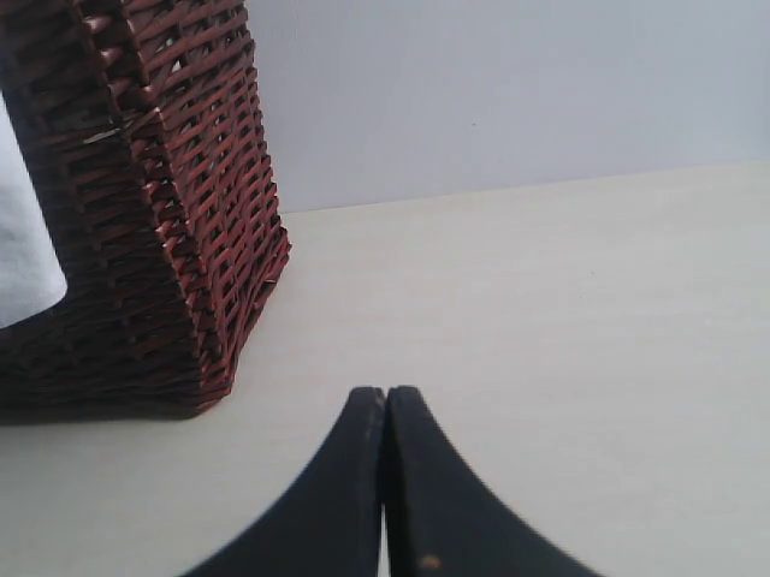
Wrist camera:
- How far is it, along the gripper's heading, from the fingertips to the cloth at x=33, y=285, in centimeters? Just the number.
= 15.0
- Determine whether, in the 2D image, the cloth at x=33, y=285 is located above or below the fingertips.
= above
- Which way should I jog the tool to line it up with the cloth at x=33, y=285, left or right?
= left
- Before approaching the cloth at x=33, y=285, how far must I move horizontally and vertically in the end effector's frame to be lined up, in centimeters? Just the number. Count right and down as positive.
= -15.5, 3.1
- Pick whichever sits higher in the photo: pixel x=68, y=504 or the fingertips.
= the fingertips
